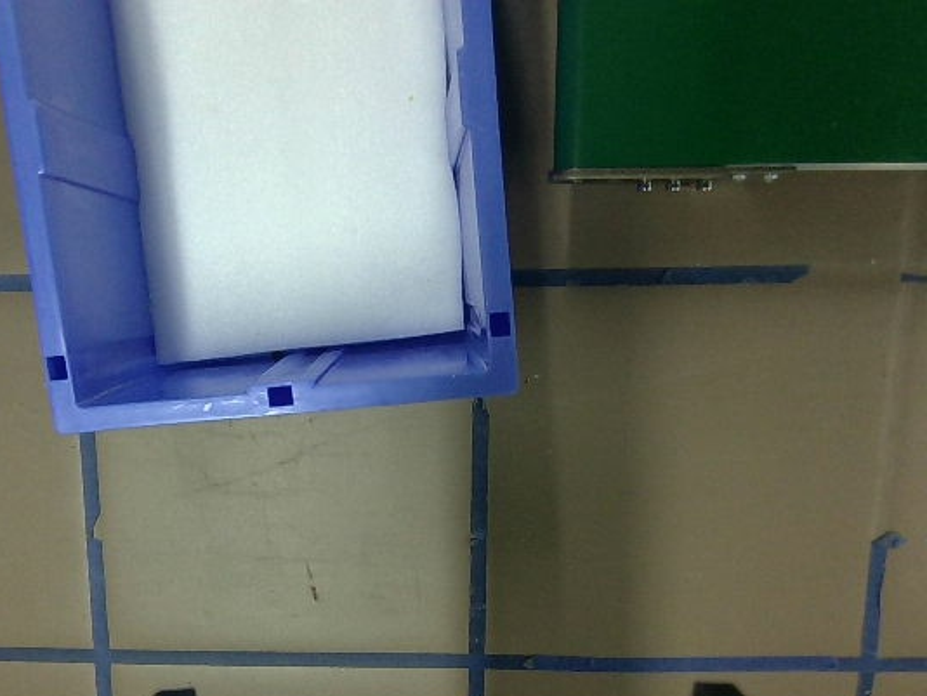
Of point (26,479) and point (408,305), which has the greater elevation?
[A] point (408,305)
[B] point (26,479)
A
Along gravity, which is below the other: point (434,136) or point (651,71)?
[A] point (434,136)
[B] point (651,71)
A
